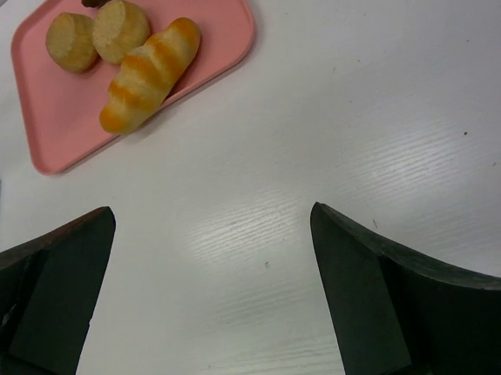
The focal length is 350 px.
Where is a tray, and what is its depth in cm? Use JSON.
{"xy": [62, 103], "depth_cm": 41.2}
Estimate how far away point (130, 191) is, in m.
0.355
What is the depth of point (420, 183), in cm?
24.4
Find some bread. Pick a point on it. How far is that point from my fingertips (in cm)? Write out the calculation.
Where the fingertips would meet: at (211, 213), depth ≈ 14.9 cm
Bread: at (153, 66), depth ≈ 31.0 cm
Ahead = object depth − fingertip depth = 31.0 − 14.9 = 16.1 cm
Right of the fingertips ≈ -5.8 cm
Down from the fingertips ≈ -11.1 cm
Total distance = √(ahead² + right² + down²) = √(16.1² + (-5.8)² + (-11.1)²) = 20.4 cm
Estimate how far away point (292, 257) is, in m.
0.276
